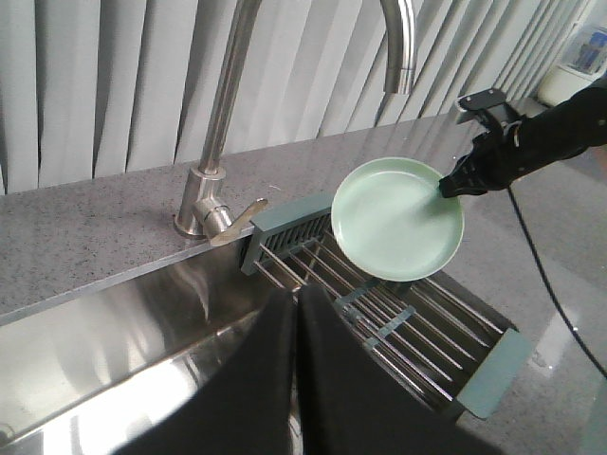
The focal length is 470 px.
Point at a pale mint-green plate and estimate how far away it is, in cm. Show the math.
Pixel: (399, 231)
Edge pixels: (359, 166), (434, 272)
Apparent size = sqrt((434 - 359)^2 + (272 - 166)^2) = 130 px
True size ≈ 16.5 cm
Distance = focal length * true size / apparent size = 470 * 16.5 / 130 = 59.7 cm
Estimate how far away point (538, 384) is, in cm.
58.1
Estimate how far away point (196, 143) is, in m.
0.740
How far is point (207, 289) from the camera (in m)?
0.660
